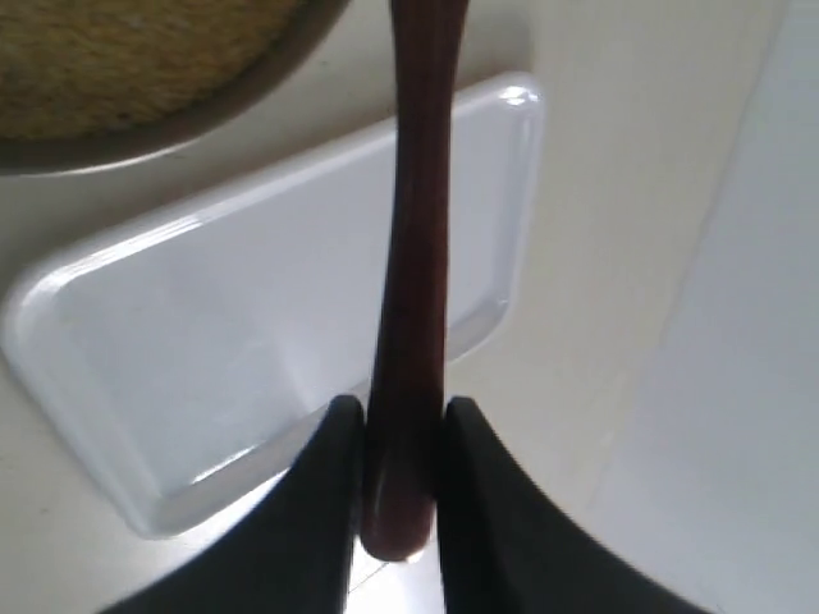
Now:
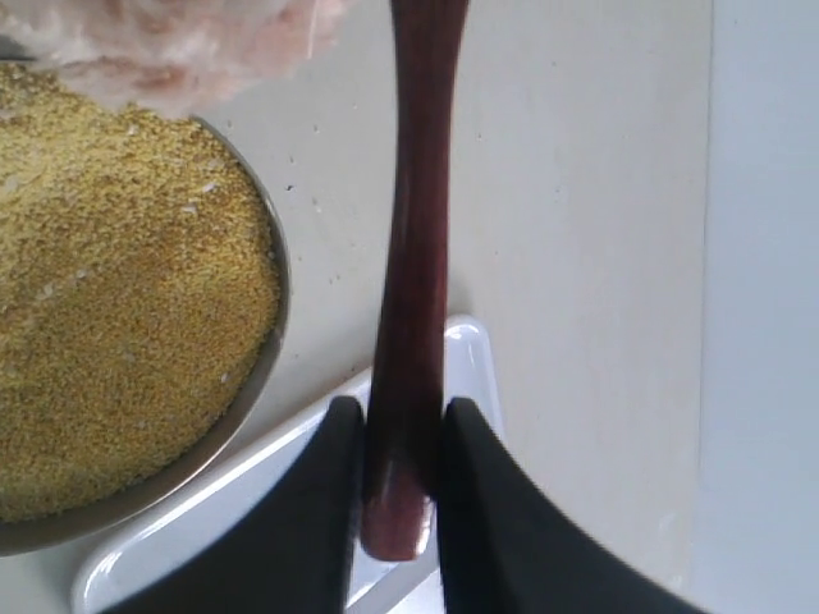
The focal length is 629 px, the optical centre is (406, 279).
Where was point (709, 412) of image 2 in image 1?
[697, 272]
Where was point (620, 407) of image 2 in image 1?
[625, 246]
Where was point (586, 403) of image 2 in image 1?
[600, 233]
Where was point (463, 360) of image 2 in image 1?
[508, 138]
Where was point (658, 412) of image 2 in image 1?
[653, 262]
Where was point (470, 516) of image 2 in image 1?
on the gripper
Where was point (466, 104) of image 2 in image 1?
out of view
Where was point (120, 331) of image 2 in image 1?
out of view
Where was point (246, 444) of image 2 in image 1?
[244, 171]
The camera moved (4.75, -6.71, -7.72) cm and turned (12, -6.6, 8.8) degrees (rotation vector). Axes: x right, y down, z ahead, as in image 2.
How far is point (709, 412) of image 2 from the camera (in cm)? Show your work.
Same point in image 1: (697, 272)
Lens distortion: small
With the camera's turn undone = (697, 272) rotated by (-12, 6.6, -8.8) degrees = (800, 354)
Shift in x = 800 − 709 = 91 px
Pixels from centre = 800 − 406 = 394 px
Depth = (focal length × move right − pixels from centre × move ahead) / shift = (629 × 4.75 − 394 × (-7.72)) / 91 = (2987.75 − (-3041.68)) / 91 = 6029.43 / 91 = 66.3 cm
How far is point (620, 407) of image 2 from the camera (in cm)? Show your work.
Same point in image 1: (625, 246)
Lens distortion: small
With the camera's turn undone = (625, 246) rotated by (-12, 6.6, -8.8) degrees = (714, 339)
Shift in x = 714 − 620 = 94 px
Pixels from centre = 714 − 406 = 308 px
Depth = (focal length × move right − pixels from centre × move ahead) / shift = (629 × 4.75 − 308 × (-7.72)) / 94 = (2987.75 − (-2377.76)) / 94 = 5365.51 / 94 = 57.1 cm
